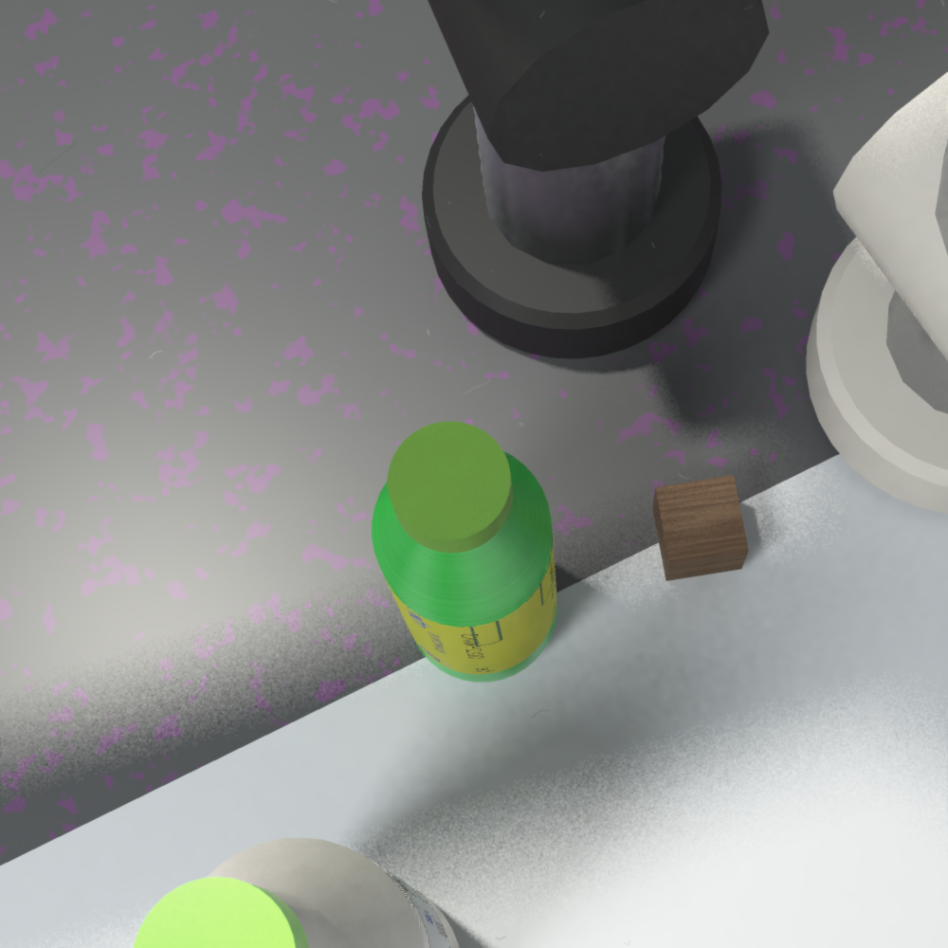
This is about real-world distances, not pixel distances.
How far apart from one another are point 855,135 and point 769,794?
22.8 cm

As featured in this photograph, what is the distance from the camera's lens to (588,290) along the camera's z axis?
561mm

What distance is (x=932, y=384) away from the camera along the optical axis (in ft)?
1.739

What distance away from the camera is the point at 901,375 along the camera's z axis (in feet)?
1.790

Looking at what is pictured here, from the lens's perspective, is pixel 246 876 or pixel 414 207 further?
pixel 414 207

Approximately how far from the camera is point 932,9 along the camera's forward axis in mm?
621

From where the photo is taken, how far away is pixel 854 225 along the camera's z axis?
491 millimetres

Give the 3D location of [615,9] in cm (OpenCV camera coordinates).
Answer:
(3.2, -10.5, 39.9)

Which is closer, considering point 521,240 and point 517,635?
point 517,635

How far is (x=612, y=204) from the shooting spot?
0.528 m

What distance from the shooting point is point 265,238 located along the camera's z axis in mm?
611

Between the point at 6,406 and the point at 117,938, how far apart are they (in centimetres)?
18.1

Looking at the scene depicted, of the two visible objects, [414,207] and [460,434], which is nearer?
[460,434]

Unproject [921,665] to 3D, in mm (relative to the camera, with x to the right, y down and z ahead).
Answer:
(141, 60, 556)

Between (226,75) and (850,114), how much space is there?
22.0 cm

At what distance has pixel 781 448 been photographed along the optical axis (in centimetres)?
57.9

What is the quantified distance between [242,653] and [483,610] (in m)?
0.134

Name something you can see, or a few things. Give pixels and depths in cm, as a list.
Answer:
- bottle [467,552]: 44.1 cm
